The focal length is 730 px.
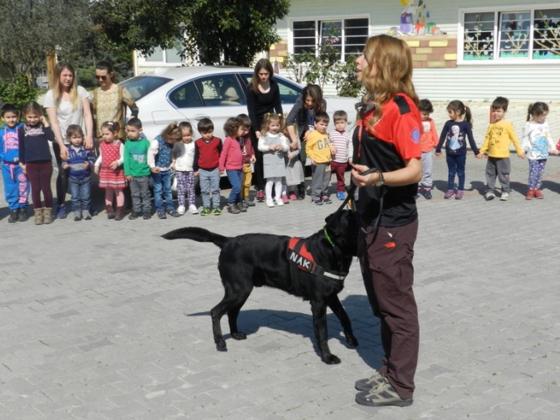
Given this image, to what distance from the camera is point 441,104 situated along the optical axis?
69.5ft

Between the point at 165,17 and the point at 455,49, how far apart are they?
9.88 metres

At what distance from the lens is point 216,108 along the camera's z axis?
10776 millimetres

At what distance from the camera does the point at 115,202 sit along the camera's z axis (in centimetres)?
1041

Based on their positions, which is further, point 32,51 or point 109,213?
point 32,51

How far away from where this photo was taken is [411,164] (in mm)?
4112

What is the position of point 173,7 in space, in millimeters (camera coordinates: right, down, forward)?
(-2158, -4095, 14686)

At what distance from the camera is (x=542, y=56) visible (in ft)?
66.6

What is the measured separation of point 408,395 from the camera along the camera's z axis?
4381mm

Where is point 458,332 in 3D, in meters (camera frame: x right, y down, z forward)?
(1.36, 0.93, 5.55)

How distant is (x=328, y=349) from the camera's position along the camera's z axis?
5042mm

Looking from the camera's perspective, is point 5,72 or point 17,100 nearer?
point 17,100

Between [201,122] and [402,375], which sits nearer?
[402,375]

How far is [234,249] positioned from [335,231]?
0.86 m

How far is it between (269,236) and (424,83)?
58.0ft

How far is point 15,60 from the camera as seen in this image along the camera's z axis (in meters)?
23.2

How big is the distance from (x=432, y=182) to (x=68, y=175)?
17.9 ft

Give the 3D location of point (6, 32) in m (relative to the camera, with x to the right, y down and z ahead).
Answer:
(-8.28, -5.38, 22.03)

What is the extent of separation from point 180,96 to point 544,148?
529cm

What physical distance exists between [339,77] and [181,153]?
9158 millimetres

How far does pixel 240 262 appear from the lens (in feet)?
17.2

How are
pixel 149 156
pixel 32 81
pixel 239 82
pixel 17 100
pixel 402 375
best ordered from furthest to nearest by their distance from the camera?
pixel 32 81
pixel 17 100
pixel 239 82
pixel 149 156
pixel 402 375

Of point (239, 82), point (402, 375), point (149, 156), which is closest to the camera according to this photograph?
point (402, 375)
